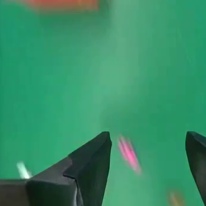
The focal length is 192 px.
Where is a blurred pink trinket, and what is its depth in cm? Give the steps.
Position in the image: (129, 154)
Edges: (121, 136), (137, 173)
Apparent size = √((137 − 121)² + (173 − 136)²) = 40 px
Actual size ≈ 5.5 cm
Depth = focal length × actual size ÷ apparent size = 192 × 5.5 ÷ 40 = 26.4 cm
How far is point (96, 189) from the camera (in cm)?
8.0
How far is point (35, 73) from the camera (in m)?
0.269
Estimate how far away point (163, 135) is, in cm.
25.6
